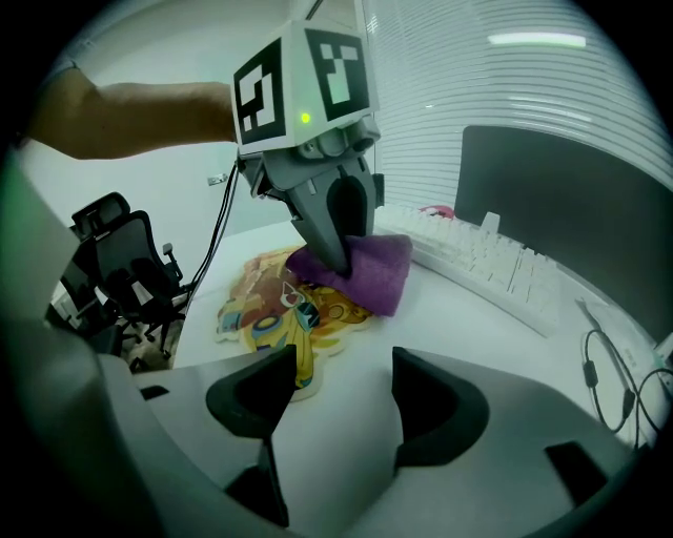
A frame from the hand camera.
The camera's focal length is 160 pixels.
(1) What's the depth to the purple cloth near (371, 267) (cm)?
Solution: ~13.4 centimeters
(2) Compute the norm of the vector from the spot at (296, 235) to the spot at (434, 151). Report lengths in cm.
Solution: ~48.2 centimeters
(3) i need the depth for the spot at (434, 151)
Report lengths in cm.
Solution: ~37.5 centimeters
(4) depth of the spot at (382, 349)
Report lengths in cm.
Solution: ~11.3 centimeters
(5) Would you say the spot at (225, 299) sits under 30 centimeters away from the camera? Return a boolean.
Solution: true
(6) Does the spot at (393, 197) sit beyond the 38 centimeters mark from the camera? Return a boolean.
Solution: true
